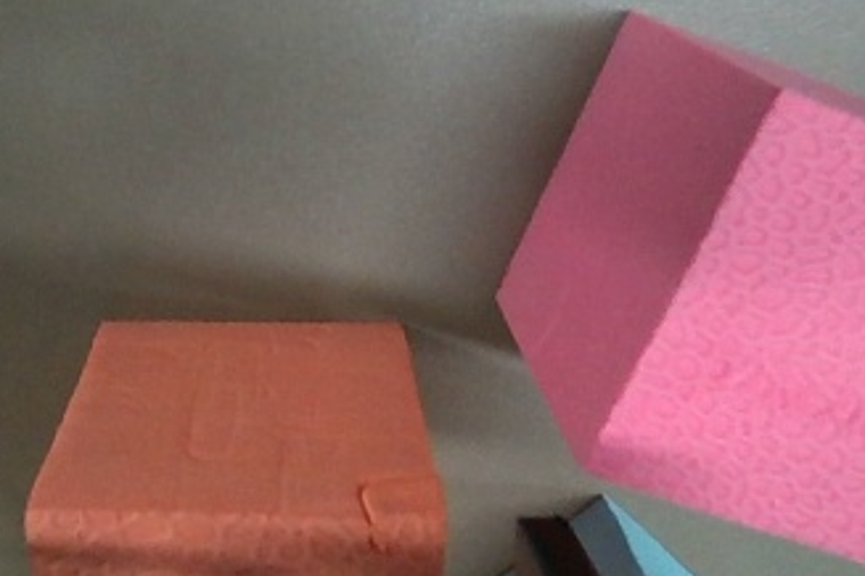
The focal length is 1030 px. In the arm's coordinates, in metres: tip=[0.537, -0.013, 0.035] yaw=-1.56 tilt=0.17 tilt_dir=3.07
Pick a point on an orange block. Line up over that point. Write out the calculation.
Orange block: pixel (234, 558)
Where the gripper would land: (216, 537)
Offset right in the image: about 0.005 m
Offset up in the image: about 0.019 m (as if seen from straight overhead; perspective puts the point's pixel below the landing spot)
Image right, in the arm's axes = (cos(yaw), sin(yaw)) = (cos(-1.56), sin(-1.56)) = (0.011, -1.000)
Image up, in the arm's axes = (-sin(yaw), cos(yaw)) = (1.000, 0.011)
Move = offset right * image right + offset up * image up = 0.005 * (0.011, -1.000) + 0.019 * (1.000, 0.011) = (0.019, -0.005) m
New position = tip + move = (0.537, -0.013) + (0.019, -0.005) = (0.556, -0.018) m
Length of the move = sqrt(0.019^2 + (-0.005)^2) = 0.01965 m
Lined up to begin with (within 0.02 m)? 0.01965 < 0.02, so yes
